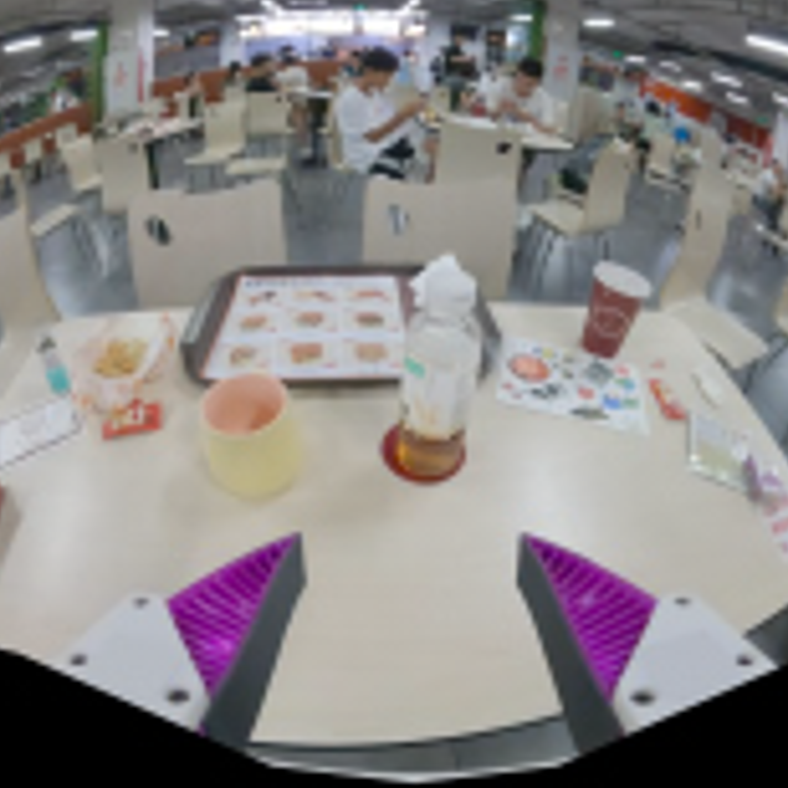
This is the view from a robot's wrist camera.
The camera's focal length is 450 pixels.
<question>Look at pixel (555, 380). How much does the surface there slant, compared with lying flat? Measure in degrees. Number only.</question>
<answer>1</answer>
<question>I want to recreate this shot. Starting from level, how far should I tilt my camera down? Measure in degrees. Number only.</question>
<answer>43</answer>
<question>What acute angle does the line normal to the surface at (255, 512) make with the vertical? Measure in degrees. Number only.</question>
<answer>0</answer>
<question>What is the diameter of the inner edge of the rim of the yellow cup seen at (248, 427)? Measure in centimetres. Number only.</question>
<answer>7.9</answer>
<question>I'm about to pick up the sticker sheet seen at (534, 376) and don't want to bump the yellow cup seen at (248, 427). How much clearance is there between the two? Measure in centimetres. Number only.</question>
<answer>25.9</answer>
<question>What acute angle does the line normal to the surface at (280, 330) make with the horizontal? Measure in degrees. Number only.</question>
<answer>90</answer>
